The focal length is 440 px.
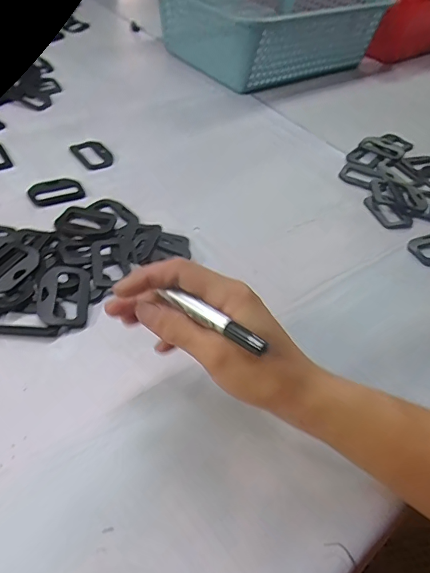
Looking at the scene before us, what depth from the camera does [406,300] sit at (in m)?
0.43

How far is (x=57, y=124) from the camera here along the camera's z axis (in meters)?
0.61

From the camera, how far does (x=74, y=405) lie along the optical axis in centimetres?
31.2

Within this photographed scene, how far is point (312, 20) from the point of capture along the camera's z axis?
69.7cm

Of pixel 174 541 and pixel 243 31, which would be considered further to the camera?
pixel 243 31

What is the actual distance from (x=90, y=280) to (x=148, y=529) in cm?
21.6

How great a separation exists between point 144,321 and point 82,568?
145 millimetres

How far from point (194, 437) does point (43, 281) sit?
18.9cm

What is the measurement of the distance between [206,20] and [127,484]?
69.1 centimetres

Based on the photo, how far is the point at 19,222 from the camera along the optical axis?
1.491ft

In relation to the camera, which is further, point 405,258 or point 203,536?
point 405,258

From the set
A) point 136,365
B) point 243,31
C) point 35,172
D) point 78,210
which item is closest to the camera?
point 136,365

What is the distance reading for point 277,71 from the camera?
0.74 m

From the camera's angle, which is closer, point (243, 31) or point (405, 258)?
point (405, 258)

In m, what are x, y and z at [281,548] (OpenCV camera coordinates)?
(0.040, 0.159, 0.264)

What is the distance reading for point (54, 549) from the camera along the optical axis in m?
0.25

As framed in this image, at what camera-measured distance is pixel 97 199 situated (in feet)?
1.60

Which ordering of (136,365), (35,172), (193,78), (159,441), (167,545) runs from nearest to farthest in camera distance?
(167,545), (159,441), (136,365), (35,172), (193,78)

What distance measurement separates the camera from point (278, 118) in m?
0.69

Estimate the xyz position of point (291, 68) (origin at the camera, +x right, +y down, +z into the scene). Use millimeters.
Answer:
(130, -369, 759)

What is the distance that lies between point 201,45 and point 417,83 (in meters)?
0.45

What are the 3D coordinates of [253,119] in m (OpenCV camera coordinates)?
(0.059, -0.258, 0.692)

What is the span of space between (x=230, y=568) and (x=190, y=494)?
47mm
